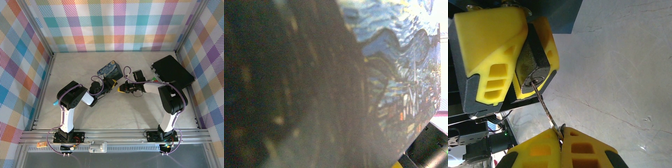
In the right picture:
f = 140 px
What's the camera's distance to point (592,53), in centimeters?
Approximately 14.4 centimeters.
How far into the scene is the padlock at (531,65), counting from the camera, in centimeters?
It's roughly 7.0 centimeters from the lens.
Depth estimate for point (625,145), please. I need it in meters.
Estimated at 0.121 meters.
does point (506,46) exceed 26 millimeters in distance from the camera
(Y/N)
Y
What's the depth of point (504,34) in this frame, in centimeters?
I'd estimate 6.2 centimeters.
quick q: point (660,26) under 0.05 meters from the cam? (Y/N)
N
